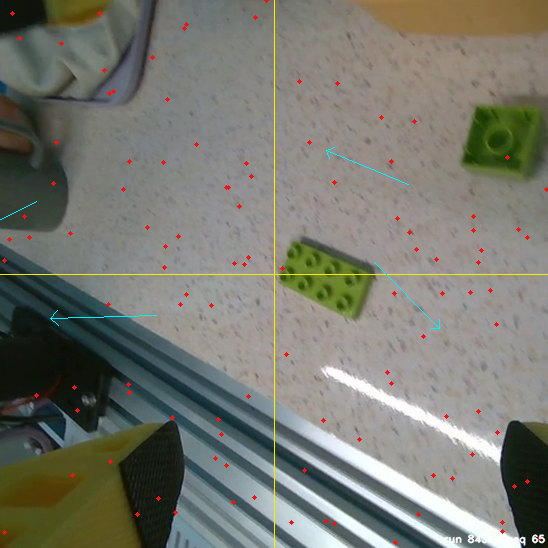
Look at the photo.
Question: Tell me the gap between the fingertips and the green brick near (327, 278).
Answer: It's 7.6 inches.

